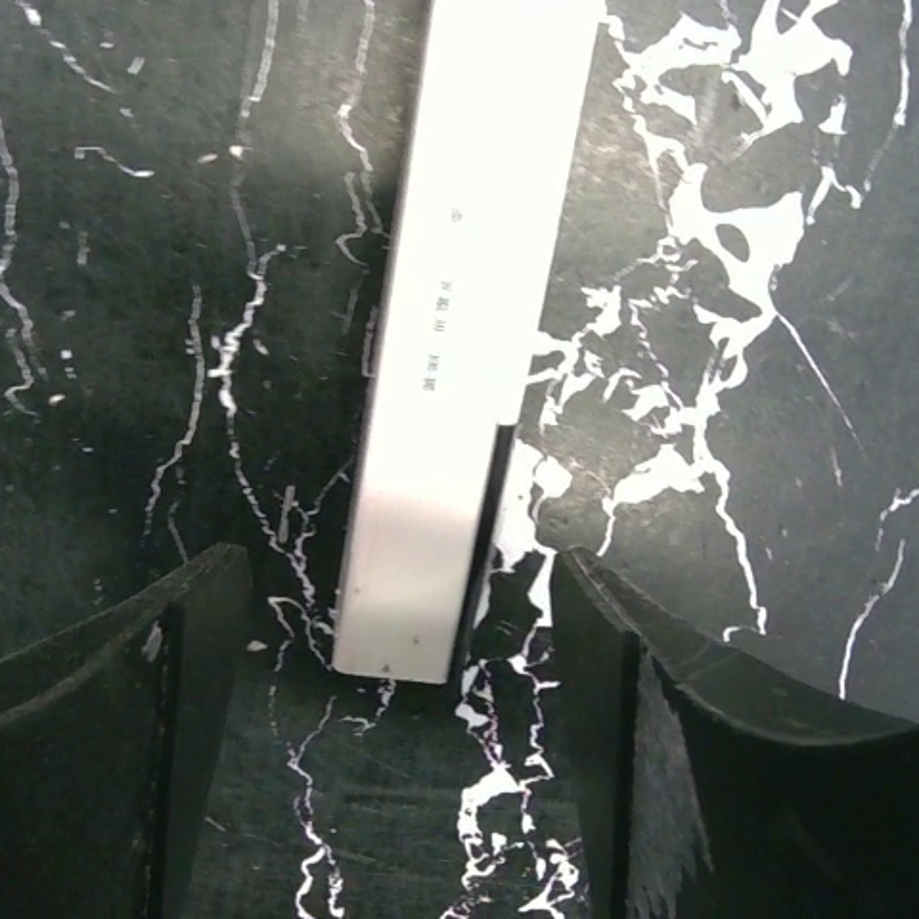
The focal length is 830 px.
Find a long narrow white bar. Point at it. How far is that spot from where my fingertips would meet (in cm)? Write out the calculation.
Where the fingertips would meet: pixel (394, 566), depth ≈ 14.9 cm
Long narrow white bar: pixel (506, 46), depth ≈ 12.4 cm
Ahead = object depth - fingertip depth = 12.4 - 14.9 = -2.5 cm
Right of the fingertips ≈ 1.8 cm
Down from the fingertips ≈ -8.1 cm
Distance = √(ahead² + right² + down²) = √((-2.5)² + 1.8² + (-8.1)²) = 8.7 cm
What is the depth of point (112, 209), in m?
0.152
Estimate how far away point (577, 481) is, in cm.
17.6
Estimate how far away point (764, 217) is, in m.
0.163
